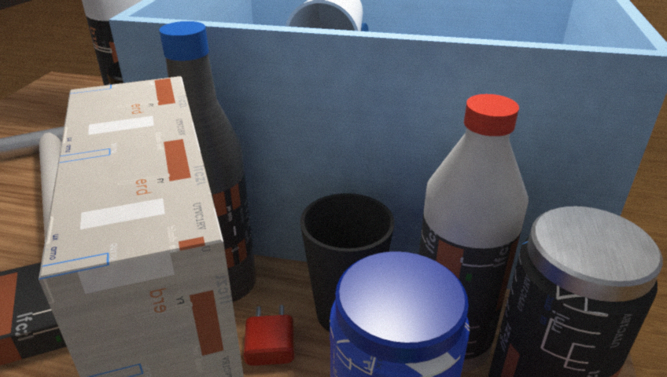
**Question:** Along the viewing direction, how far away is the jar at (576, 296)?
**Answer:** ~29.3 centimeters

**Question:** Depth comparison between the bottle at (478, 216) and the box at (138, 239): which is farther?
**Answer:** the bottle

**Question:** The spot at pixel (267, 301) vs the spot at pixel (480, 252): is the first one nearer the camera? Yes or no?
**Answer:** no

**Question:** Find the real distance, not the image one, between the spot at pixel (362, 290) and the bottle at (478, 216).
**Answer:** ~9.3 centimeters

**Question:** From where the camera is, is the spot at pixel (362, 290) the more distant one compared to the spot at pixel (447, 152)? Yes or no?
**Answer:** no

